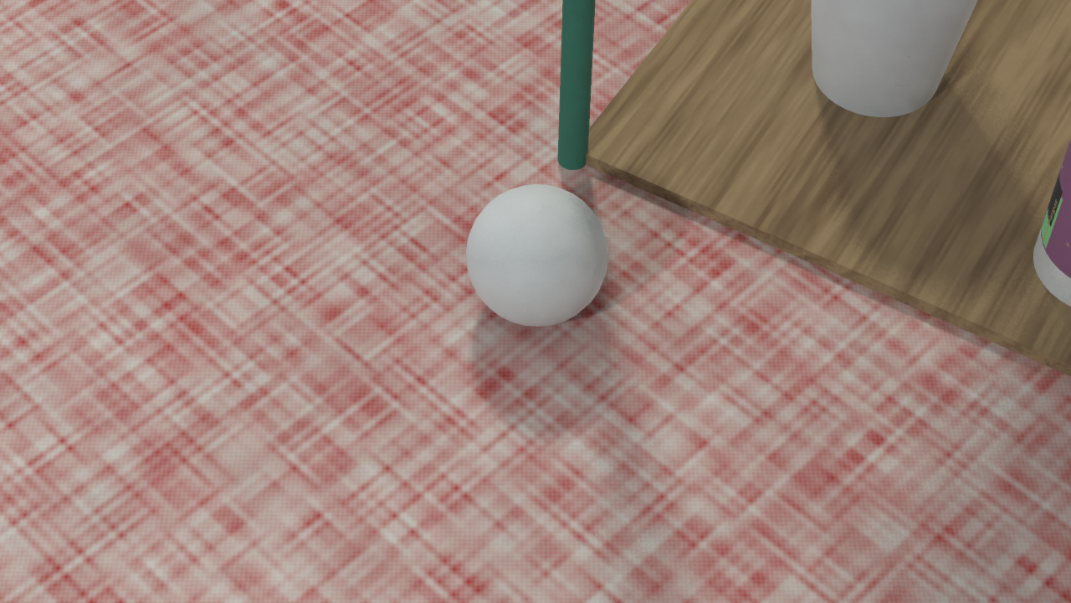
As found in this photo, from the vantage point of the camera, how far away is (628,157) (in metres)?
0.81

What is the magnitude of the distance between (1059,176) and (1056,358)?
0.237 feet

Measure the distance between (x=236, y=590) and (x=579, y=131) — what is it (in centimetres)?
24.7

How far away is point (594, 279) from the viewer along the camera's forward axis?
735 millimetres

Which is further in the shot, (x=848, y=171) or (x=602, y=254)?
(x=848, y=171)

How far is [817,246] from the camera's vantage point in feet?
2.57

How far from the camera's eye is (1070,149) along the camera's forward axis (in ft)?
2.39

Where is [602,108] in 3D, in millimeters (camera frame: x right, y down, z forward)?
(30, -87, 842)

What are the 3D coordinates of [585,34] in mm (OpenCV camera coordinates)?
(20, -107, 757)

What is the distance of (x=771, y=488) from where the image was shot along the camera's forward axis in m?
0.71

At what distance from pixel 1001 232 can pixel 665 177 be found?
5.65 inches

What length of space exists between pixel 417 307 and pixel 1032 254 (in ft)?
0.84

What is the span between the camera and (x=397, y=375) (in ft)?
2.45

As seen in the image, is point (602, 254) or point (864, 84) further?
point (864, 84)

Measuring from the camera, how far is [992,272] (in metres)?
0.78

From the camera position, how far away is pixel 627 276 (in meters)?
0.78

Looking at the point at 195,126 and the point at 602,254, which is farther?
the point at 195,126

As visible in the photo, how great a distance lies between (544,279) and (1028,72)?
0.890ft

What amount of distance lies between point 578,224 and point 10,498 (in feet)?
0.79

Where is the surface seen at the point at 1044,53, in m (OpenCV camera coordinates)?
(0.233, -0.113, 0.858)

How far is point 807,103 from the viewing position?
83.6cm
